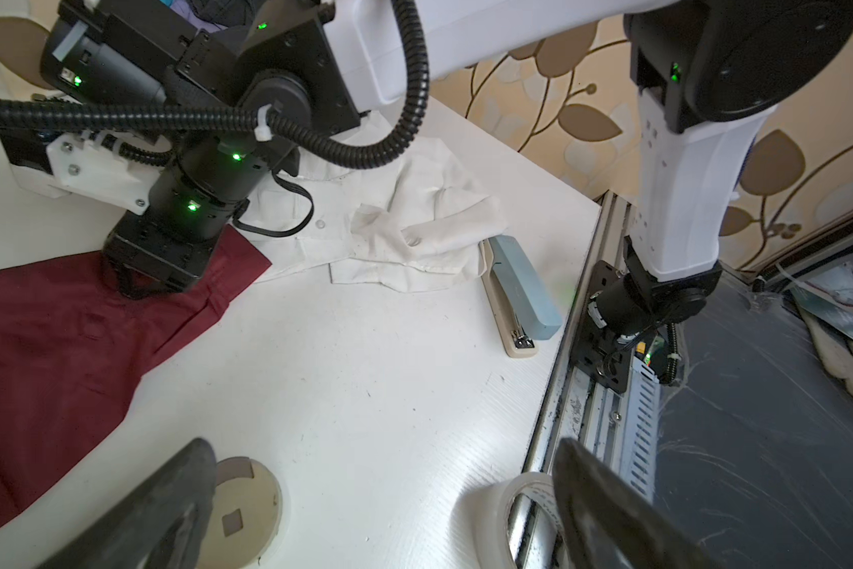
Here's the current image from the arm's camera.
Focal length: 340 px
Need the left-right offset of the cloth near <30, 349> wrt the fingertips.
Close to 27.9 cm left.
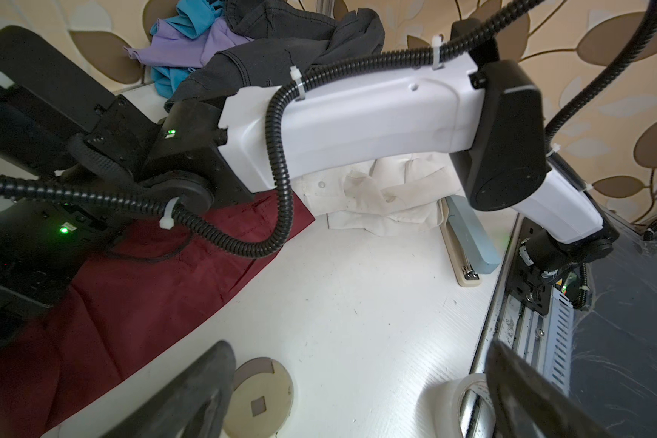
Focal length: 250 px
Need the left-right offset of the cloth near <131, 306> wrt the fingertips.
Close to 24.5 cm left.
